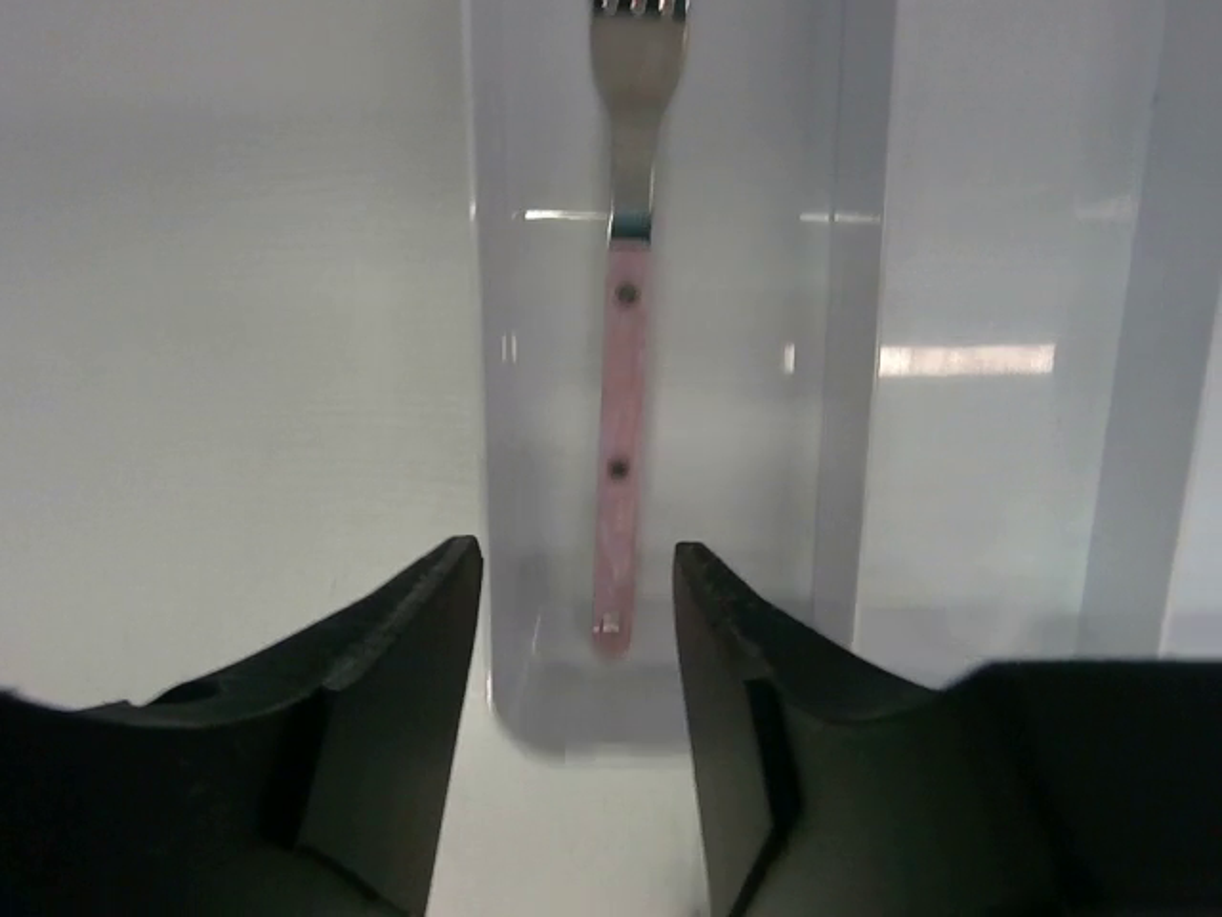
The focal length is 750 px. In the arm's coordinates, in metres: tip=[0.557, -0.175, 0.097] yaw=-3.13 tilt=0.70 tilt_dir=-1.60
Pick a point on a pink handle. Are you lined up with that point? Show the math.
Pink handle: pixel (625, 314)
Spot straight below the gripper: (576, 493)
Offset right in the image ≈ 0.013 m
Offset up in the image ≈ 0.049 m
Image right, in the arm's axes = (cos(yaw), sin(yaw)) = (cos(-3.13), sin(-3.13)) = (-1.000, -0.012)
Image up, in the arm's axes = (-sin(yaw), cos(yaw)) = (0.012, -1.000)
Move = offset right × image right + offset up × image up = 0.013 × (-1.000, -0.012) + 0.049 × (0.012, -1.000) = (-0.012, -0.049) m
Target = tip + move = (0.557, -0.175) + (-0.012, -0.049) = (0.545, -0.224) m
Distance to move = √((-0.012)² + (-0.049)²) = 0.050 m
Lined up (within 0.02 m)? 0.050 ≥ 0.02, so no
